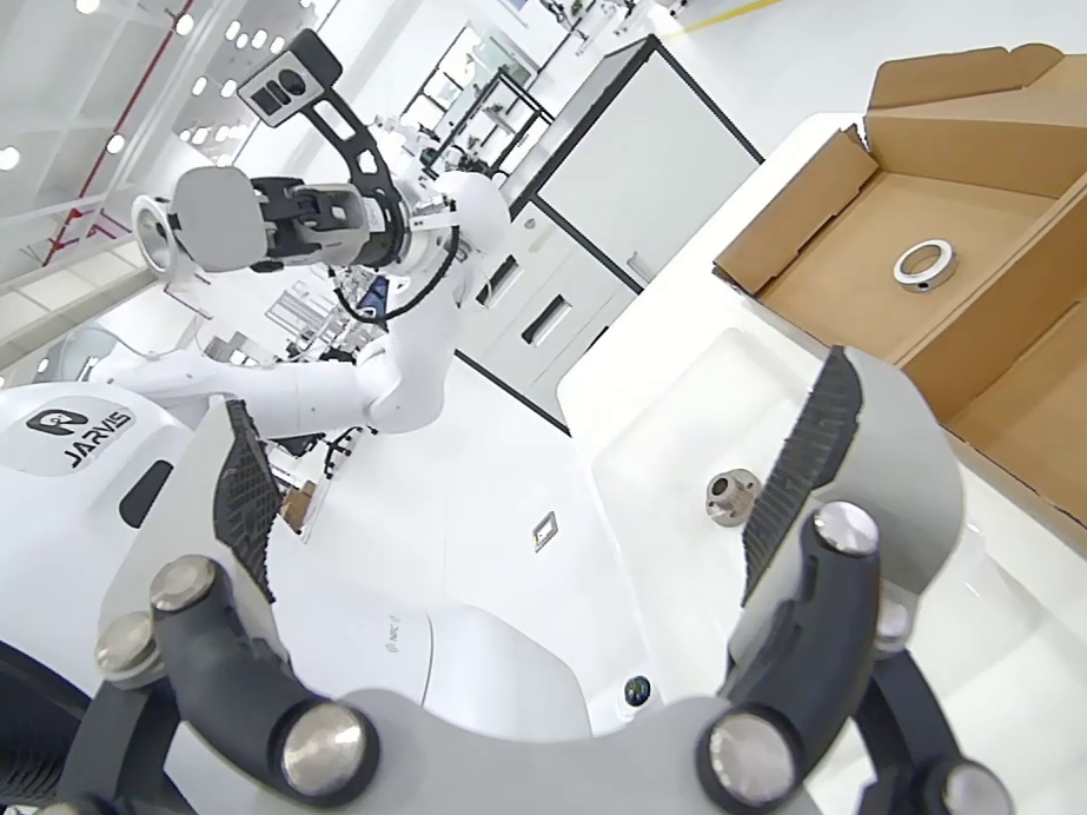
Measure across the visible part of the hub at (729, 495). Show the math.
Actual size ≈ 5.4 cm
Edges: (719, 524), (740, 469)
Size in the image = √((740 - 719)² + (524 - 469)²) = 59 px
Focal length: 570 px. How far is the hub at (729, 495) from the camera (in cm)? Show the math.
Depth = focal length · actual size / size in the image = 570 · 5.4 / 59 = 52.2 cm
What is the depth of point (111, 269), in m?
5.616
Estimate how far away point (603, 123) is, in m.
1.054
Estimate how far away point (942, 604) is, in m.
0.336
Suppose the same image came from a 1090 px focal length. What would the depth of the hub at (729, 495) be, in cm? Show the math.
Depth = focal length · actual size / size in the image = 1090 · 5.4 / 59 = 99.8 cm
